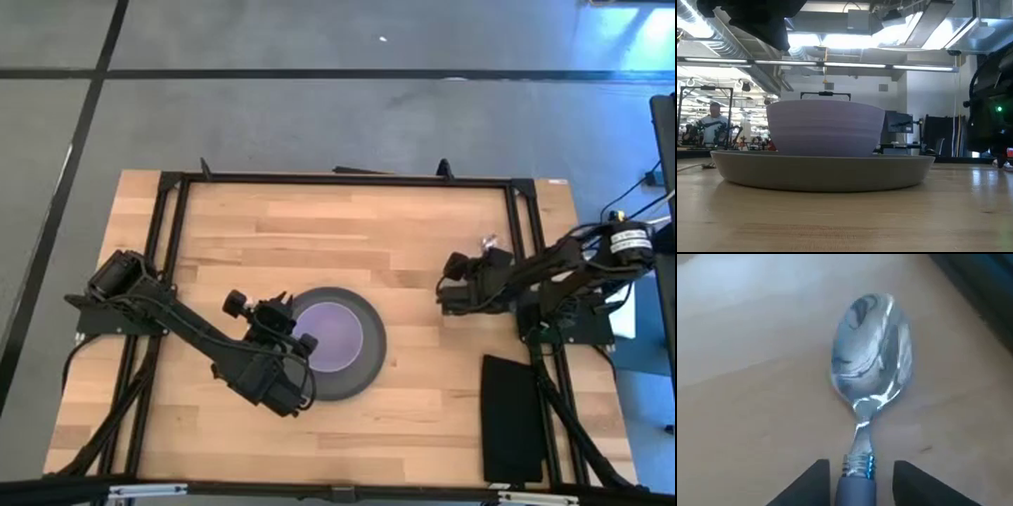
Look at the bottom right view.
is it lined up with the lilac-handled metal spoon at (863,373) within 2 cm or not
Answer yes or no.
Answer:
No.
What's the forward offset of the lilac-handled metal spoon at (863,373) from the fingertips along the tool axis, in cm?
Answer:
2.0 cm.
